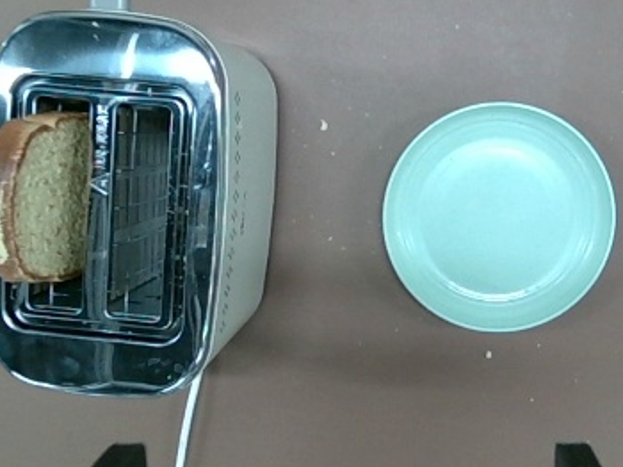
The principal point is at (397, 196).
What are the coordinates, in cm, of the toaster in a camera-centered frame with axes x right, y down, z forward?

(-13.5, -5.8, 42.8)

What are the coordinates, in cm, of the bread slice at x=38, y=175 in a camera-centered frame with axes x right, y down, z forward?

(-21.6, -1.3, 41.1)

